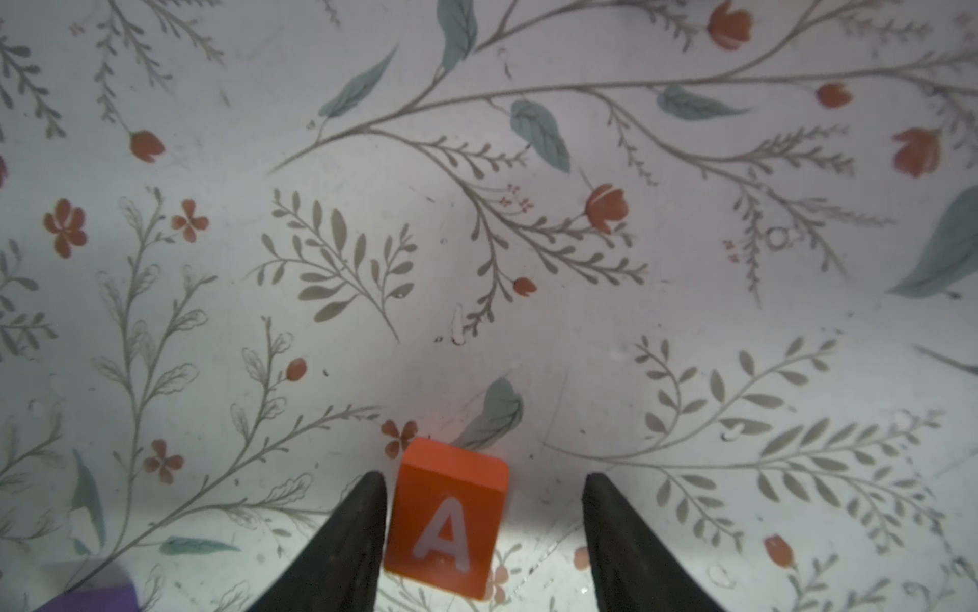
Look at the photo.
estimated width of the block = 1.1 inches
the block range from camera = 3.5 inches
